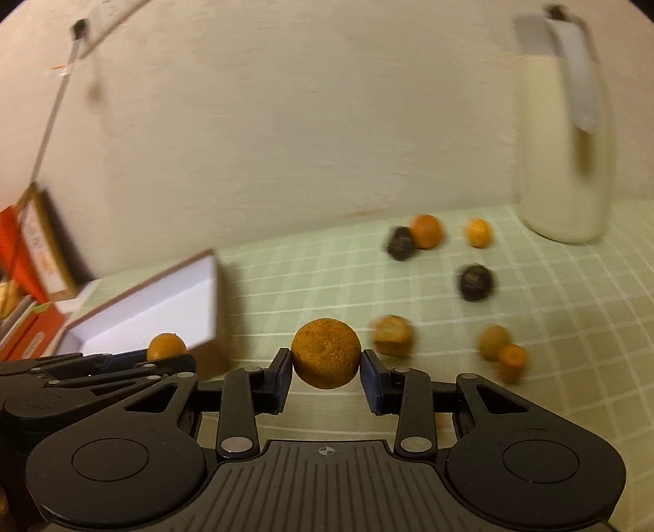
How far do you reckon the rougher orange @ (326, 352) is from the box @ (164, 311)? In centimeters, please. Number only. -> 37.4
how far past the box @ (164, 311) is the point at (269, 202), depth-wise
In centimeters, please. Number only. -> 7.1
Tell me the distance between the camera and the cream jug @ (564, 139). In centimeters, please. Number only. -> 21.4
How much is the distance from the cream jug @ (564, 139) to the point at (349, 105)? In centimeters, please. Number only. -> 27.9
Estimate the distance that separates the point at (561, 262) and the point at (477, 171). In centimeters, please. Number only. -> 19.0
The point at (477, 171) is how far from the camera? In centimeters, please. Number only. -> 38.8
